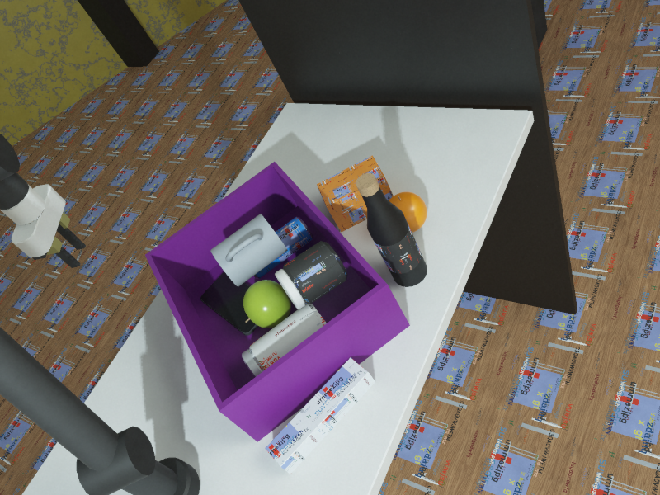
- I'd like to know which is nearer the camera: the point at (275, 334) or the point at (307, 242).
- Going with the point at (275, 334).
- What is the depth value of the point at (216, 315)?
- Somewhere near 114.1 centimeters.
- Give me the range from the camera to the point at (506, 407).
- That's 165.6 centimeters.
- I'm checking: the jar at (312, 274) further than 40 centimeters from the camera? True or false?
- true
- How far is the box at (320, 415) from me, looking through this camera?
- Close to 89.6 centimeters.
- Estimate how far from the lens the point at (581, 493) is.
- 146.3 centimeters.
